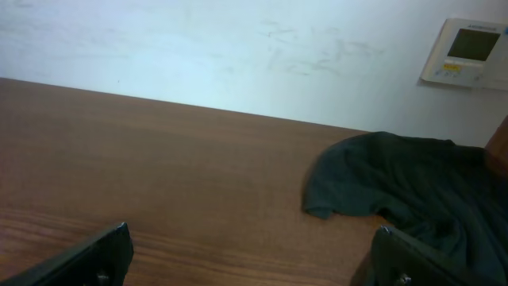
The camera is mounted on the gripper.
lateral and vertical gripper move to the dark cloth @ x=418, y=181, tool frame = right 27 cm and down 16 cm
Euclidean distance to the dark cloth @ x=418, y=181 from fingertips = 41 cm
